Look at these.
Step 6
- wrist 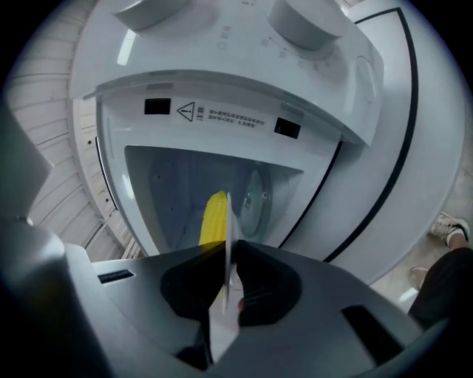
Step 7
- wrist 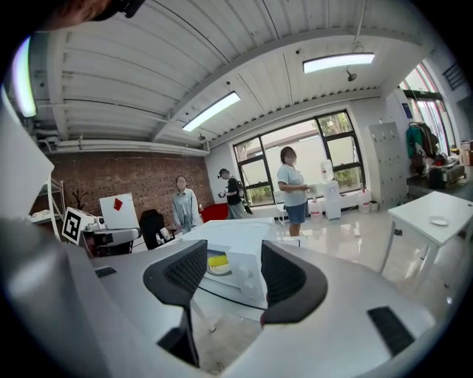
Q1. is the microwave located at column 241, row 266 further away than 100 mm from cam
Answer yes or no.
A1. yes

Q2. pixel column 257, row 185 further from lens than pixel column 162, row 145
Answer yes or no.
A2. yes

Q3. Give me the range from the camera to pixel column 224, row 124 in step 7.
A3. 2848 mm

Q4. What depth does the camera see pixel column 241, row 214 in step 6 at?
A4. 319 mm

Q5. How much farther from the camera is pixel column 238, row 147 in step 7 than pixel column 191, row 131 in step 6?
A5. 3660 mm

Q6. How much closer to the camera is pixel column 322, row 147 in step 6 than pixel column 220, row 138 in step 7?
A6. 3456 mm

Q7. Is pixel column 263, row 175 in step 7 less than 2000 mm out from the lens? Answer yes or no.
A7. no

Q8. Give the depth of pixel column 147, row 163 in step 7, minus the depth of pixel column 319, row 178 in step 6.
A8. 2209 mm

